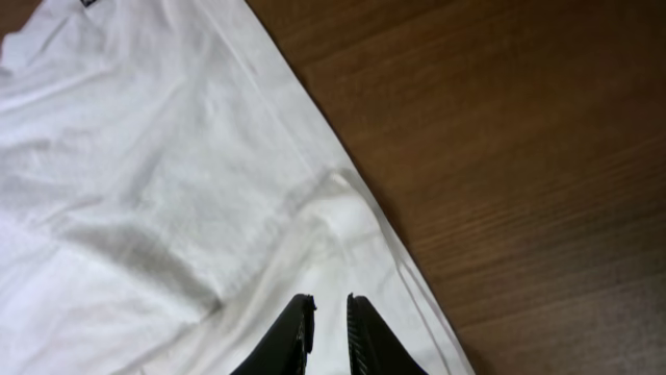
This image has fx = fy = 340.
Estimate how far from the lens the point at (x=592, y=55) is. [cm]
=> I'd say 17.4 cm.
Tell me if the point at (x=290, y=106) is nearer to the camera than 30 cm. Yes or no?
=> Yes
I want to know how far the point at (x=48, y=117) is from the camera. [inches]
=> Close to 9.2 in.
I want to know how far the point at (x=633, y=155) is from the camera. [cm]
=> I'd say 17.1 cm.
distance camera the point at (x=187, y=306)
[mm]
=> It's 213 mm away.
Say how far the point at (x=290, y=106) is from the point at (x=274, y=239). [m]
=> That's roughly 0.080 m.
